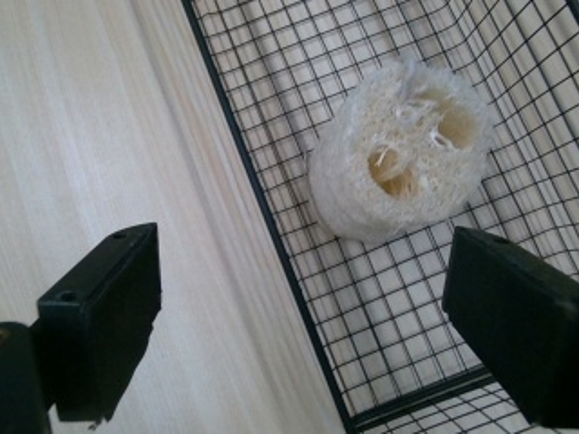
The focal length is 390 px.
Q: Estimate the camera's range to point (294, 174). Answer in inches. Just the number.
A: 9.1
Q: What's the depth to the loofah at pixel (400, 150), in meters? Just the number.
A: 0.150
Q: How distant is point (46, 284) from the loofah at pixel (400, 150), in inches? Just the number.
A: 8.1
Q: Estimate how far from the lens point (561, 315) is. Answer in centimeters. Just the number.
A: 6.5
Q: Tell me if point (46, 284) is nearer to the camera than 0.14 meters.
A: No
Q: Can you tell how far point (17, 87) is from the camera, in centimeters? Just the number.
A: 23.3
